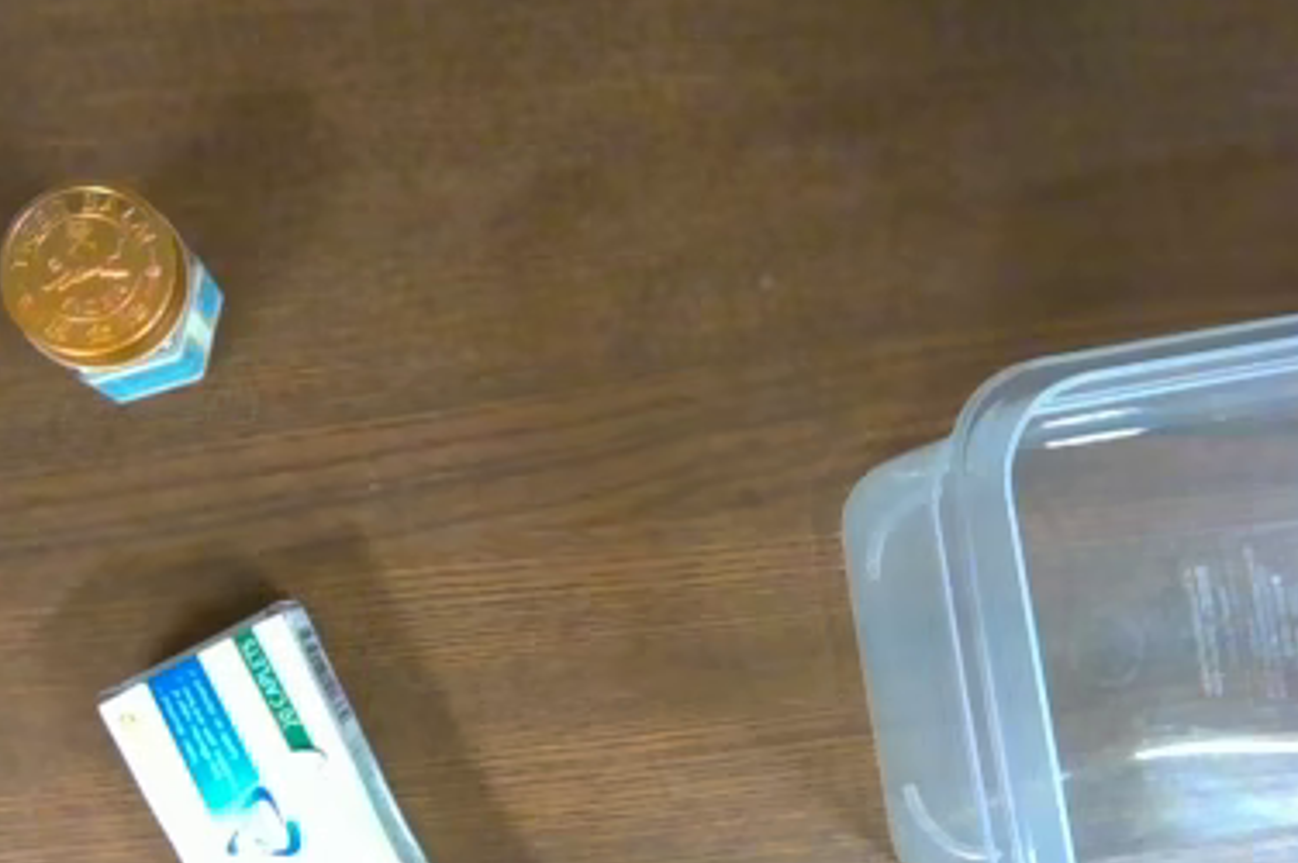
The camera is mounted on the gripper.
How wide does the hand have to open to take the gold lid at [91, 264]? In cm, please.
Side to side, the width of the gold lid at [91, 264] is about 3.9 cm.
